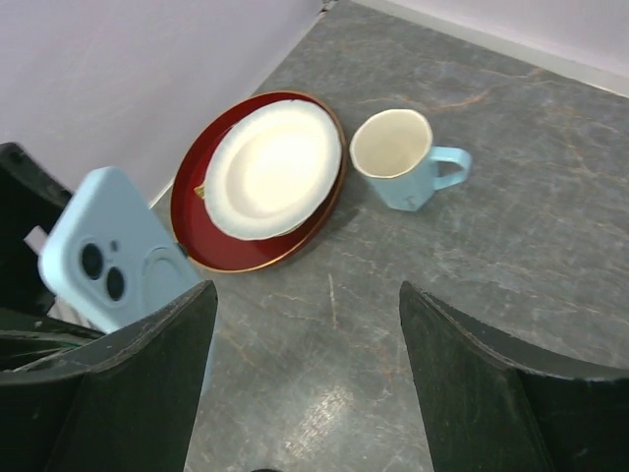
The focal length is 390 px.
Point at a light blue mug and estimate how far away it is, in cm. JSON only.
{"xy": [394, 152], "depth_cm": 41.0}
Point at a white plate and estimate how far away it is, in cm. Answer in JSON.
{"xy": [271, 171], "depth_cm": 54.3}
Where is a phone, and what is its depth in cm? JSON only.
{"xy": [110, 260], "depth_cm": 18.3}
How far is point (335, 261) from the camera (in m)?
0.493
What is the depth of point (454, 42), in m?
0.540
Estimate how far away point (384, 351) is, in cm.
42.8
